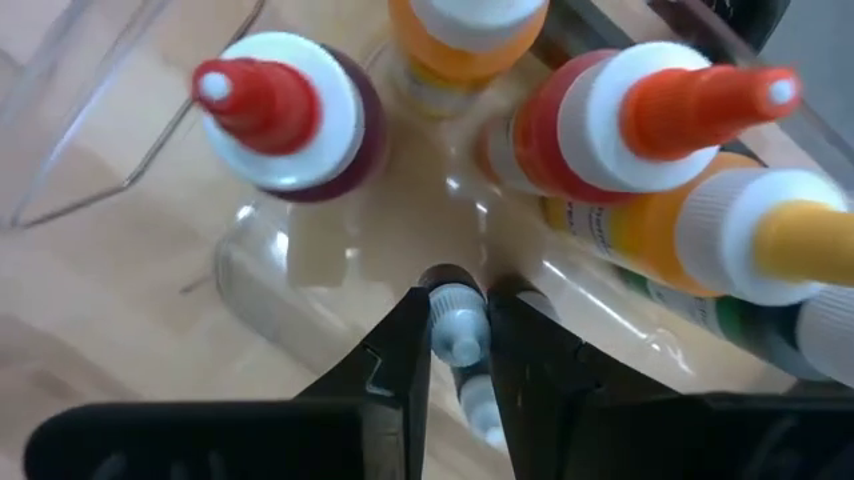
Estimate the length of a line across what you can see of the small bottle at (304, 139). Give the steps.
Actual size ~ 3.7 cm
Edge pixels: (252, 35), (333, 197)
Size in the image = sqrt((333 - 252)**2 + (197 - 35)**2) = 181 px
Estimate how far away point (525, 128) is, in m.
0.106
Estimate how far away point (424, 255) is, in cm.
18.1
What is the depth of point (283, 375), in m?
0.186
